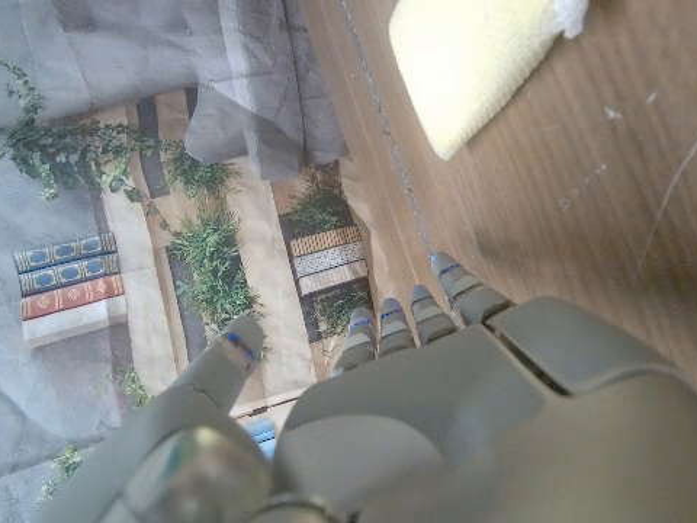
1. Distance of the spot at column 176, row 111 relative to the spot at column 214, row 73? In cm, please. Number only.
9.4
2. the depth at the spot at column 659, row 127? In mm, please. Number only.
80
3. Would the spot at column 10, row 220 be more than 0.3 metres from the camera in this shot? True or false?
true
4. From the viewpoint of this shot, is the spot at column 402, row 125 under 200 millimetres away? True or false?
false
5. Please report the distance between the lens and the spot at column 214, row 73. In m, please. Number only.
0.627
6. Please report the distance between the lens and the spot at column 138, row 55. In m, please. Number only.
0.625
